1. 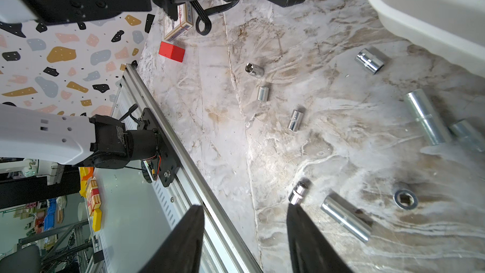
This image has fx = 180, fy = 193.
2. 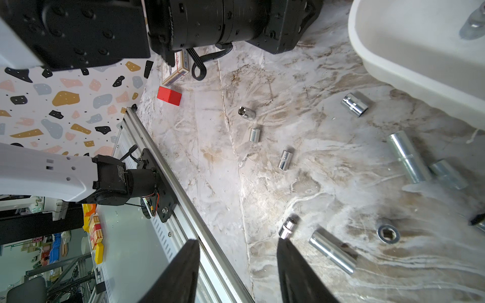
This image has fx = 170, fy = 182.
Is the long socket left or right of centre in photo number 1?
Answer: Right
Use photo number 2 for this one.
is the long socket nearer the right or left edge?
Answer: Right
